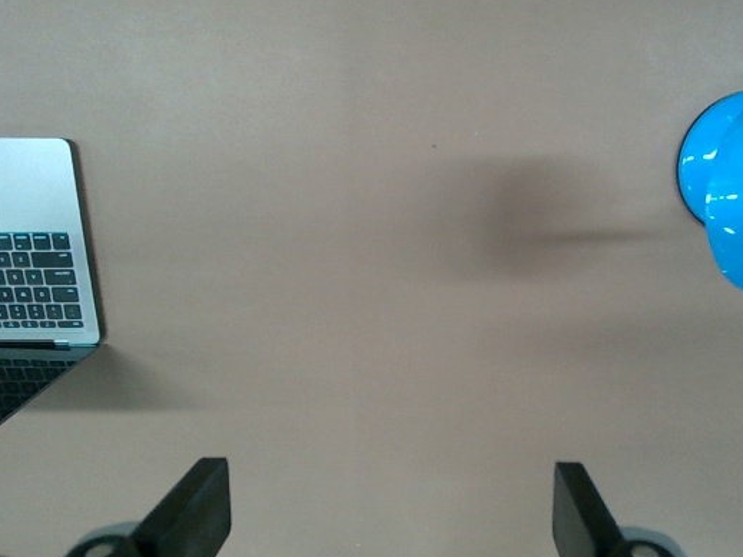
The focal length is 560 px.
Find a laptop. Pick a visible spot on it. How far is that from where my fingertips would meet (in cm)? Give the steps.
Where the fingertips would meet: at (396, 473), depth ≈ 16.4 cm
Laptop: at (36, 330), depth ≈ 57.6 cm
Ahead = object depth − fingertip depth = 57.6 − 16.4 = 41.2 cm
Right of the fingertips ≈ -40.5 cm
Down from the fingertips ≈ 0.2 cm
Total distance = √(ahead² + right² + down²) = √(41.2² + (-40.5)² + 0.2²) = 57.8 cm
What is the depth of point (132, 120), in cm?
53.1
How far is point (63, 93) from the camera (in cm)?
52.5
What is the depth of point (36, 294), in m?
0.566
